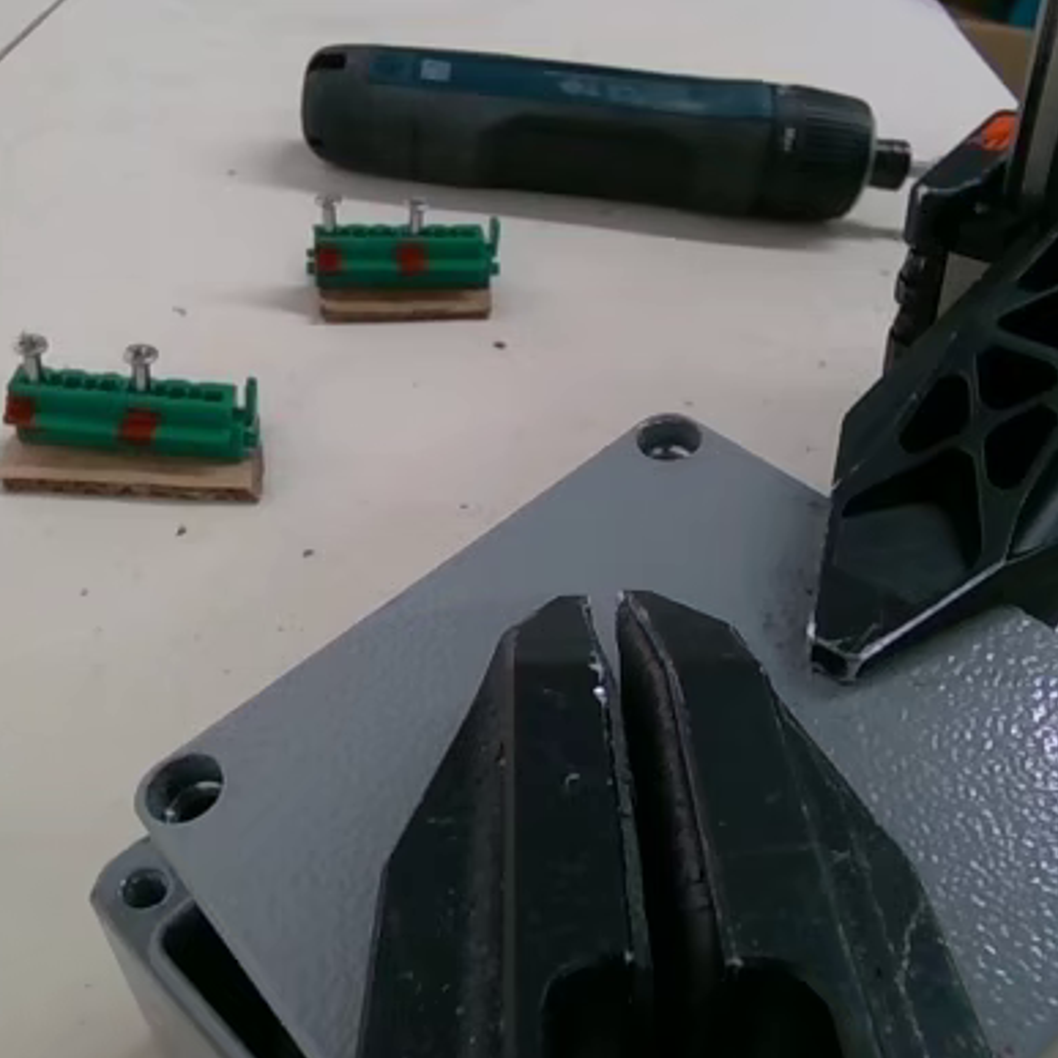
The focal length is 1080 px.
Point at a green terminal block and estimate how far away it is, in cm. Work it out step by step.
Location: (77, 408)
Edges: (9, 387), (254, 409)
Apparent size = √((254 - 9)² + (409 - 387)²) = 246 px
Physical size ≈ 4.7 cm
Depth = focal length · physical size / apparent size = 1080 · 4.7 / 246 = 20.6 cm
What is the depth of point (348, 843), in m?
0.098
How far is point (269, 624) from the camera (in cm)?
19.6
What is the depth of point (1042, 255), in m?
0.132
